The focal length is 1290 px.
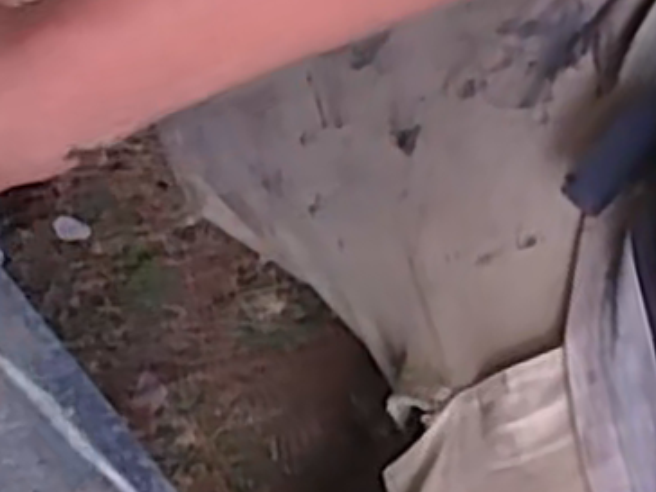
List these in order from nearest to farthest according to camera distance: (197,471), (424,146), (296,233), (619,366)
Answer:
(619,366) < (424,146) < (296,233) < (197,471)

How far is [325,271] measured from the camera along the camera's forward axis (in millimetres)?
641

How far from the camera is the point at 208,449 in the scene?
744 mm

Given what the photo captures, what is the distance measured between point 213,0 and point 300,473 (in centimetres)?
43.1

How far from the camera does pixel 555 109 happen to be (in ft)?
1.771

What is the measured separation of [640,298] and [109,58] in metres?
0.218

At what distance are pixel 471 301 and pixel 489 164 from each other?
5.9 cm

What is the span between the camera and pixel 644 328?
471 mm

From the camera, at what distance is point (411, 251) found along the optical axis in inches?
22.38

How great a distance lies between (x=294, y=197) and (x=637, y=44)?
185mm

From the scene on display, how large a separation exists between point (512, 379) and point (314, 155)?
0.176 meters

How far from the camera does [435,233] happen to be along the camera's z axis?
560 millimetres

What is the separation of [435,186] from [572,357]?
113mm

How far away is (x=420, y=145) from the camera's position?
0.575m

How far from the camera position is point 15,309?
554 mm

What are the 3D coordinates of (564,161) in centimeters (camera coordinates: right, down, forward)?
(9.3, -3.3, 53.1)

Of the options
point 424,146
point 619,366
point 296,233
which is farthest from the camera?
point 296,233

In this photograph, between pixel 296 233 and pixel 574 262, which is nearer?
pixel 574 262

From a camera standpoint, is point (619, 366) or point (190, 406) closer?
point (619, 366)

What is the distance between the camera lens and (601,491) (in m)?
0.471

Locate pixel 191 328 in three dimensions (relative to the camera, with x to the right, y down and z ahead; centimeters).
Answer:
(-8.2, 5.0, 77.4)

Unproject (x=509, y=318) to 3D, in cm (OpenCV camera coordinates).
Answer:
(7.1, 2.9, 52.3)

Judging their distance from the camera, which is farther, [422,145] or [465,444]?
[422,145]
